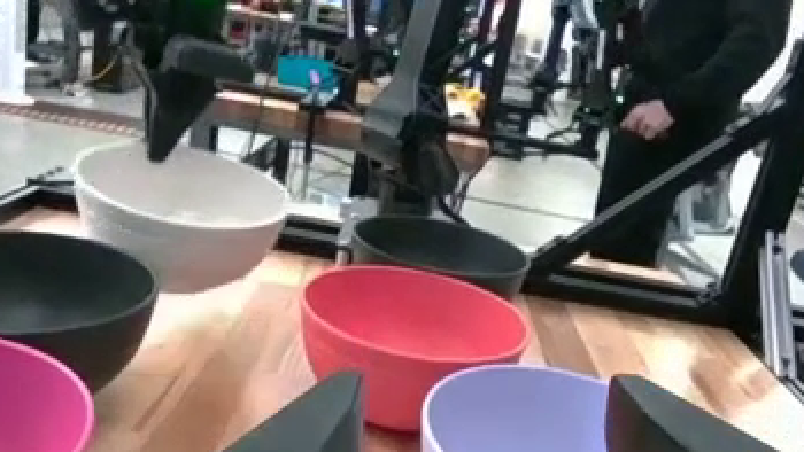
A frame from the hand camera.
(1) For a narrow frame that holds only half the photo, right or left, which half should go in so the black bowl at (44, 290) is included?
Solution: left
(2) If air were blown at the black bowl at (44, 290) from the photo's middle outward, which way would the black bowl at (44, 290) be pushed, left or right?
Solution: left
